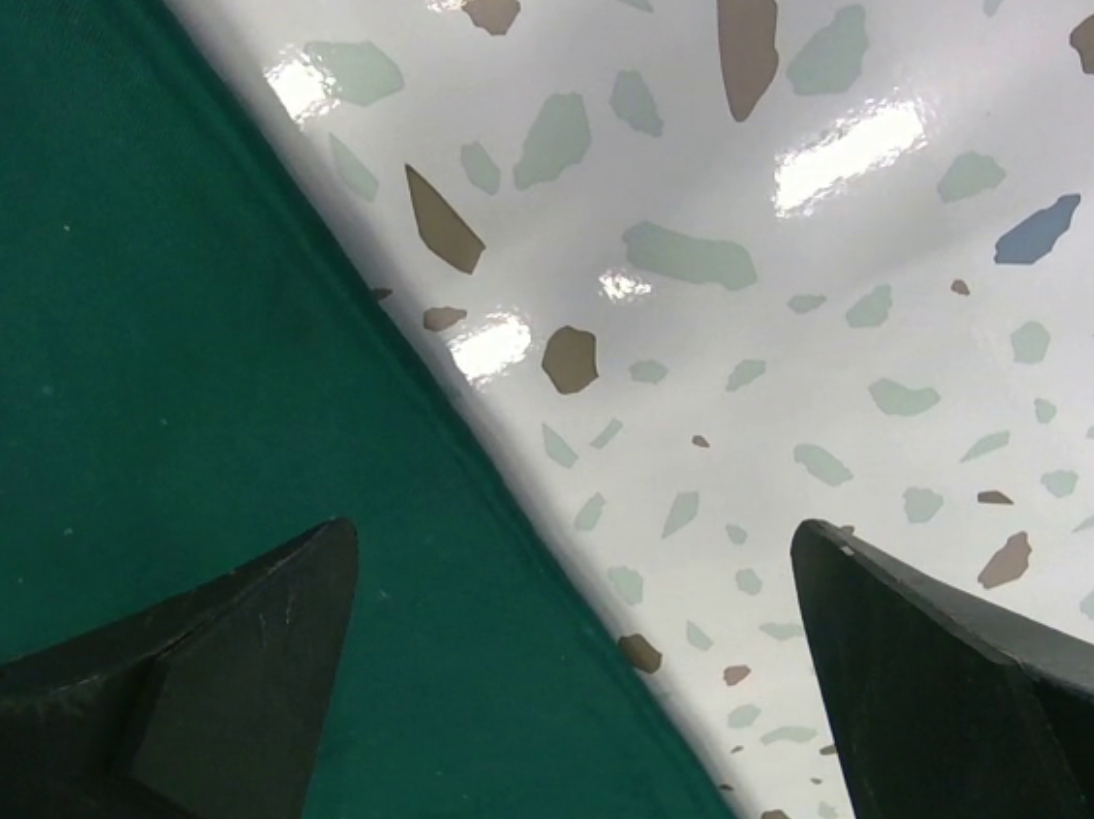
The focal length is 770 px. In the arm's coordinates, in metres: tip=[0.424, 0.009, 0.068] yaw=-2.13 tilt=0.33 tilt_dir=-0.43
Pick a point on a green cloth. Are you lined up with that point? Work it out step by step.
Green cloth: at (184, 386)
Going straight down, the gripper lands at: (586, 399)
Error right in the image ≈ -0.105 m
Error up in the image ≈ 0.004 m
Image right, in the arm's axes = (cos(yaw), sin(yaw)) = (cos(-2.13), sin(-2.13)) = (-0.531, -0.848)
Image up, in the arm's axes = (-sin(yaw), cos(yaw)) = (0.848, -0.531)
Move = error right × image right + error up × image up = -0.105 × (-0.531, -0.848) + 0.004 × (0.848, -0.531) = (0.059, 0.087) m
Target = tip + move = (0.424, 0.009) + (0.059, 0.087) = (0.483, 0.096) m
Distance to move = √(0.059² + 0.087²) = 0.105 m
Lined up (within 0.02 m)? 0.105 ≥ 0.02, so no
